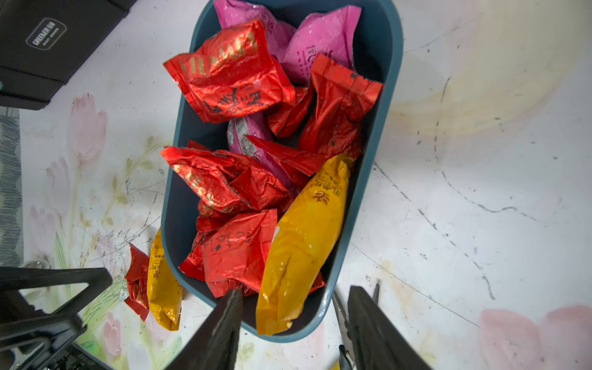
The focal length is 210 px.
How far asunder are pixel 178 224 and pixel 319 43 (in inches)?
7.59

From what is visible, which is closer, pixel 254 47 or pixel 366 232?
pixel 254 47

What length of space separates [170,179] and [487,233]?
0.27 meters

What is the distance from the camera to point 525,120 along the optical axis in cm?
15.3

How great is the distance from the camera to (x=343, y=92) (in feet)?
0.48

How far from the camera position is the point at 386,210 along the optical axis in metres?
0.19

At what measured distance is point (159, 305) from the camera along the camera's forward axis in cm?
22.2

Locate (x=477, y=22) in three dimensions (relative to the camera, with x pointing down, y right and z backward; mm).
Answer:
(-115, 144, -161)

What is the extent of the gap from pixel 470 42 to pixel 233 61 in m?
0.18

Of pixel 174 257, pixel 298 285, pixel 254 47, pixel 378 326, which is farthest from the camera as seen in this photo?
pixel 174 257

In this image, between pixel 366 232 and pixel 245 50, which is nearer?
pixel 245 50

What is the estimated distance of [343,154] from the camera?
0.16 meters

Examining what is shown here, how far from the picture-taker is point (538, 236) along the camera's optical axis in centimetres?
15.2

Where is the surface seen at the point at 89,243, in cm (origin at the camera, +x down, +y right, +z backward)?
(9.9, -35.4, -35.9)

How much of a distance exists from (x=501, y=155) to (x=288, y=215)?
169 mm

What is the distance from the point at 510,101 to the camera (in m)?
0.15

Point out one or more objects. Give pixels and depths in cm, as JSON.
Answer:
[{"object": "yellow-orange packet", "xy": [301, 244], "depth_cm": 11.4}]

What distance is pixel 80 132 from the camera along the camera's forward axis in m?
0.36
